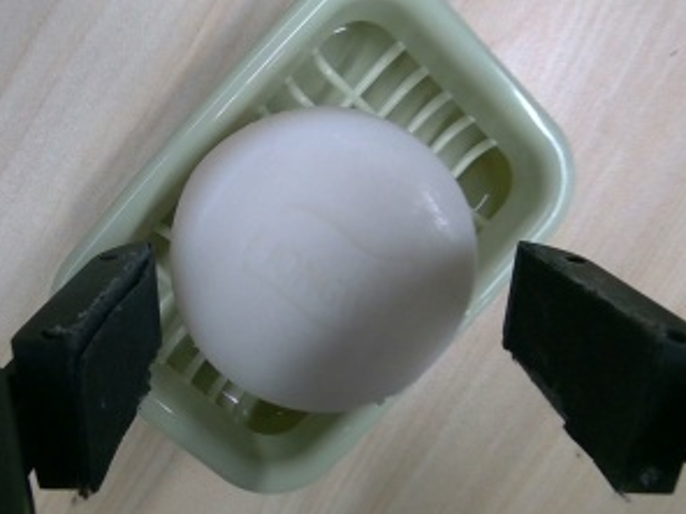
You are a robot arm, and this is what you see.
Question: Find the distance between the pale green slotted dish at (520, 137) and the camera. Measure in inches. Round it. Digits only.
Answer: 5

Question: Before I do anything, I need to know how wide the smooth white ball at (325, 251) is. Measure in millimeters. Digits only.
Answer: 57

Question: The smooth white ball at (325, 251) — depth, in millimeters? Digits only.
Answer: 102

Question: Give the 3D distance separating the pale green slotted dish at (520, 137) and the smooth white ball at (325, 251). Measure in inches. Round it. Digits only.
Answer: 3

